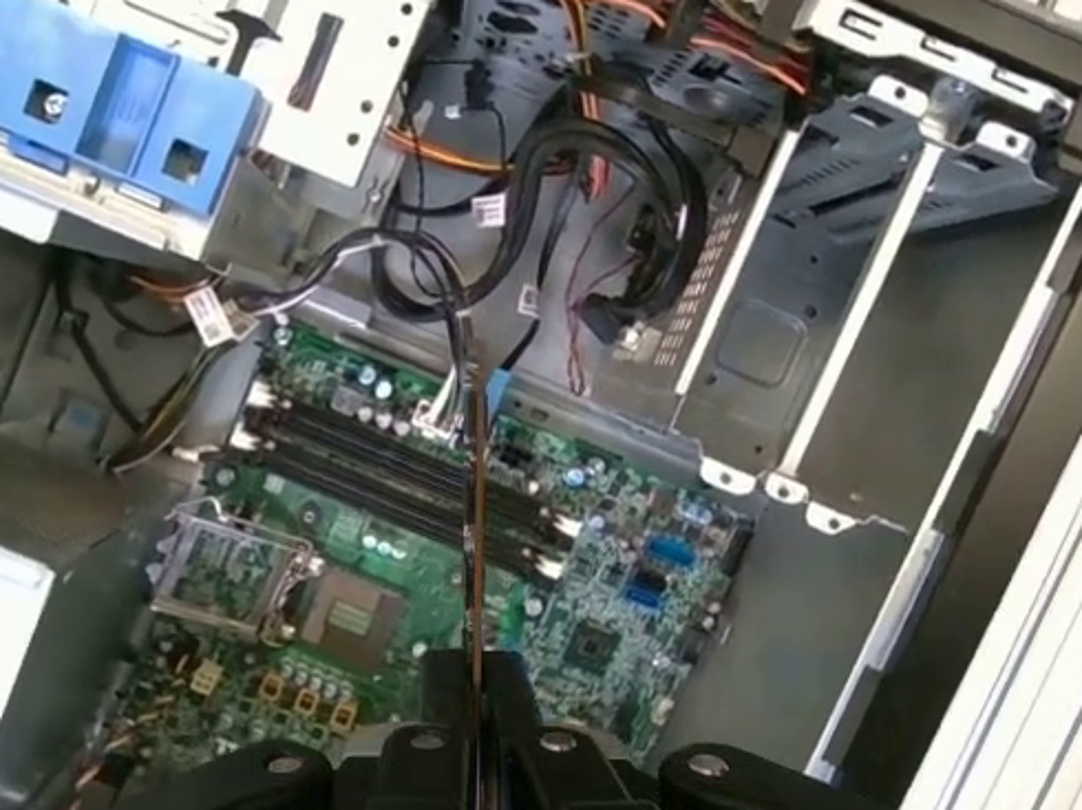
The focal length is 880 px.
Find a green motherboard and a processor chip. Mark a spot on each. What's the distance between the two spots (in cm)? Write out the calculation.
Green motherboard: at (310, 585), depth ≈ 41.2 cm
Processor chip: at (354, 614), depth ≈ 41.3 cm
Offset across the image ≈ 2.5 cm
Depth offset = 41.3 - 41.2 = 0.1 cm
Straight-line distance = √(offset across the image² + depth offset²) = √(2.5² + 0.1²) = 2.5 cm
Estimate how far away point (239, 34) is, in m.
0.25
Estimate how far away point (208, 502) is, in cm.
40.1
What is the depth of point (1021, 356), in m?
0.25
